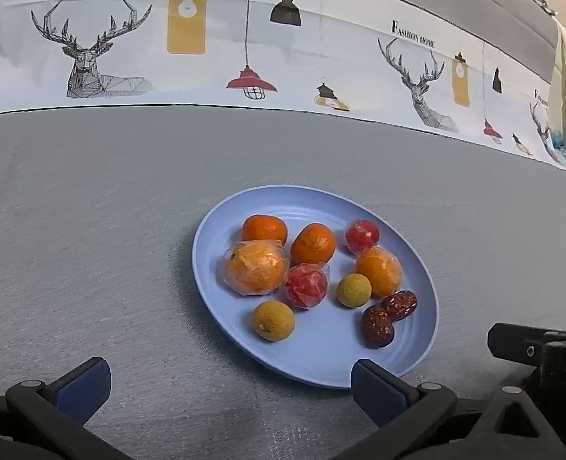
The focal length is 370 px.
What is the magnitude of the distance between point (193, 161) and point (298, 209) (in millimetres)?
126

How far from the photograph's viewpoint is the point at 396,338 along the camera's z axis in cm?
27.0

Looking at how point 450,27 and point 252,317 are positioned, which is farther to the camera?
point 450,27

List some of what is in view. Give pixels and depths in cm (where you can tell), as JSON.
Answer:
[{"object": "grey cloth", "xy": [45, 247], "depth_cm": 24.5}, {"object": "white deer-and-lamp printed band", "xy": [195, 47]}, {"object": "blue plate", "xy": [410, 358], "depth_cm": 24.5}]

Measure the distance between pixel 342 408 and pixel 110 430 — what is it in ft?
0.473

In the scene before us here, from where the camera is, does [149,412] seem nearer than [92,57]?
Yes

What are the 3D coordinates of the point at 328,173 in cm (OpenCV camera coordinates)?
(5.4, -6.6, 43.2)

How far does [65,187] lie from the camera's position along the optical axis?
30.2 cm

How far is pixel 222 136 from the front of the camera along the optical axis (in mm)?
435

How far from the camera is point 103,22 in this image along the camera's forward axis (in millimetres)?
466

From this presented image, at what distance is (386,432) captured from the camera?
0.232 ft

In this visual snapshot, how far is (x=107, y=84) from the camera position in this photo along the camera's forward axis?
0.464 meters

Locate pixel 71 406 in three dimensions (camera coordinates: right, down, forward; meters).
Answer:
(-0.064, 0.053, 0.092)

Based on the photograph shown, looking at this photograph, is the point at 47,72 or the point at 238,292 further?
the point at 47,72

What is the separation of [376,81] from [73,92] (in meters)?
0.523

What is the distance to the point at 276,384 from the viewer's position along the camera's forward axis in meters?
0.221

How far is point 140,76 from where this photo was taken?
488 mm
